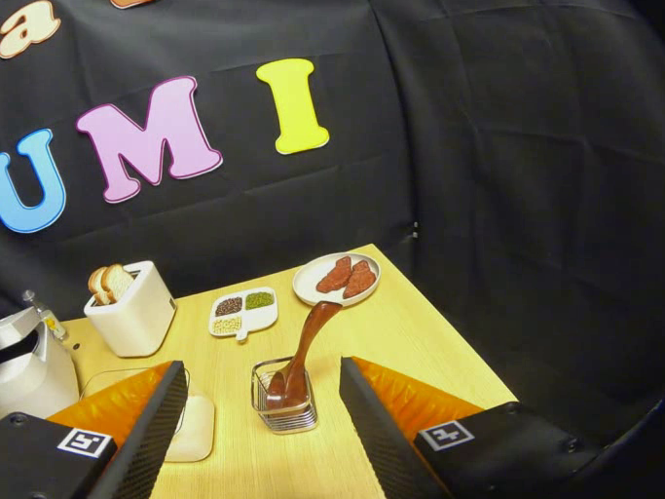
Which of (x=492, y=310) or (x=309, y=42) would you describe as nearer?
(x=309, y=42)

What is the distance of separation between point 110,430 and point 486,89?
0.905 m

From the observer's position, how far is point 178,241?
79.5 cm

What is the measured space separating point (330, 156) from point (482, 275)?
0.609m

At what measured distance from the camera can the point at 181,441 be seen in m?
0.323

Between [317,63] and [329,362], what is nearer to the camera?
[329,362]

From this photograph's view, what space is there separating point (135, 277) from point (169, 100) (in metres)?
0.522

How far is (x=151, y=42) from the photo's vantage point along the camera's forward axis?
55.3cm

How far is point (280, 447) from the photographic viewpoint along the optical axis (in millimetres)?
341

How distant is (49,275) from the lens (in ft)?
2.156

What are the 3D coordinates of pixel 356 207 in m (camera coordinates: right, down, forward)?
(0.077, -0.143, 0.943)

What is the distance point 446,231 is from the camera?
0.957m

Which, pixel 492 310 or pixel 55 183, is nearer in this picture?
pixel 55 183

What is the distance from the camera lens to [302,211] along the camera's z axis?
0.886 m

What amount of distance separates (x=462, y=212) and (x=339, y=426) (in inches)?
29.13

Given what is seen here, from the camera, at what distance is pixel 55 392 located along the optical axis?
31.9cm

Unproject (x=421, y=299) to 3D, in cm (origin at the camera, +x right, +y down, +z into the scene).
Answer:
(17.7, 11.1, 59.4)
